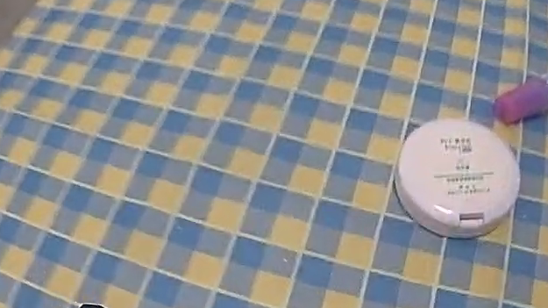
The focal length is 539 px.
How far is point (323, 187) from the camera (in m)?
0.245
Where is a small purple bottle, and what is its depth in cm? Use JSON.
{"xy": [542, 94], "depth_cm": 26.5}
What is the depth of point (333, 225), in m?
0.235
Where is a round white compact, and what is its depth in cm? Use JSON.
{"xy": [456, 177], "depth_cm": 23.4}
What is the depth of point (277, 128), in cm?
26.1
